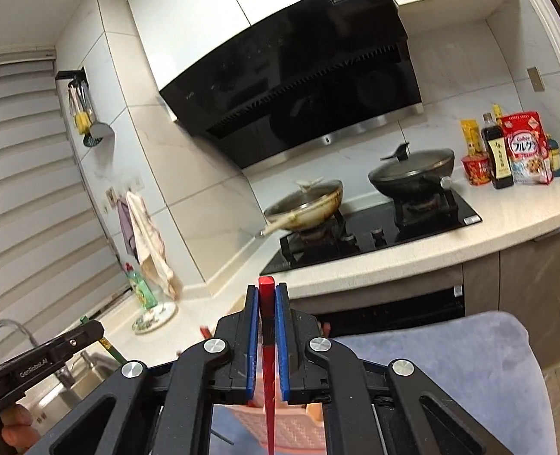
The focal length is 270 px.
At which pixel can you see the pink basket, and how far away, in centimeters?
[292, 429], 28.3 centimeters

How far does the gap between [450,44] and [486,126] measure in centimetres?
45.7

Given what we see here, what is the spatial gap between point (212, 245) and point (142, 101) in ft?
2.049

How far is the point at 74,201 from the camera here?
925mm

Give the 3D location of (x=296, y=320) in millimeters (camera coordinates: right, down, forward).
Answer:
(6, 35, 96)

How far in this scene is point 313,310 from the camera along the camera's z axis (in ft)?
2.589

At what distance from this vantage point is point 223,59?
763 millimetres

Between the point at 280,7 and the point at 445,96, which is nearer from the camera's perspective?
the point at 280,7

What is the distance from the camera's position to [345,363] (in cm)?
7.1

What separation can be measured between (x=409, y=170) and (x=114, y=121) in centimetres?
102.6

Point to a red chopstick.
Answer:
(269,391)

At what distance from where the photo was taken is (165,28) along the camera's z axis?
778mm

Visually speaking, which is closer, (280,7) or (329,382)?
(329,382)

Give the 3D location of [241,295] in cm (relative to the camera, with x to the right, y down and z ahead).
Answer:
(-12.6, 22.2, 84.4)

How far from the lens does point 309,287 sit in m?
0.750

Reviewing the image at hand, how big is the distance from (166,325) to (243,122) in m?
0.842

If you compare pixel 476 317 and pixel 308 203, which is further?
pixel 308 203

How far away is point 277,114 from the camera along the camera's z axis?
101.8 centimetres

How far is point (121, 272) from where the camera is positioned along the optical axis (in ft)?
3.510
